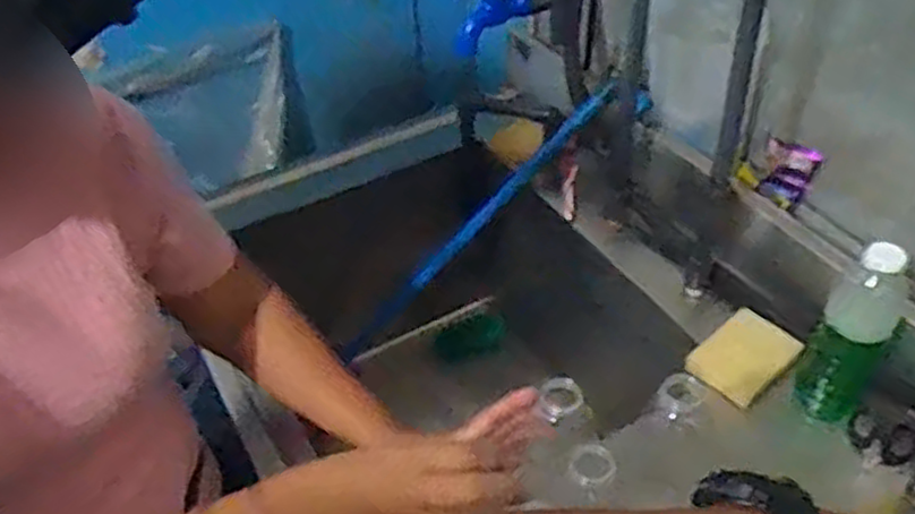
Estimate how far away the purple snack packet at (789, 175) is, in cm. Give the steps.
Edge pixels: (817, 151), (784, 209)
Physical size: about 8.5 cm
Size in the image = sqrt((817 - 784)^2 + (209 - 151)^2) = 67 px
Focal length: about 790 px
Depth = focal length * physical size / size in the image = 790 * 8.5 / 67 = 100.2 cm
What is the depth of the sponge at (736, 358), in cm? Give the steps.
Edge pixels: (710, 387), (774, 324)
Physical size: about 9.6 cm
Size in the image = sqrt((774 - 710)^2 + (387 - 324)^2) = 90 px
Depth = focal length * physical size / size in the image = 790 * 9.6 / 90 = 84.3 cm
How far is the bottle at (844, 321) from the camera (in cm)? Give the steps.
Edge pixels: (893, 243), (813, 418)
Physical size: about 18.2 cm
Size in the image = sqrt((893 - 813)^2 + (418 - 243)^2) = 192 px
Depth = focal length * physical size / size in the image = 790 * 18.2 / 192 = 74.9 cm
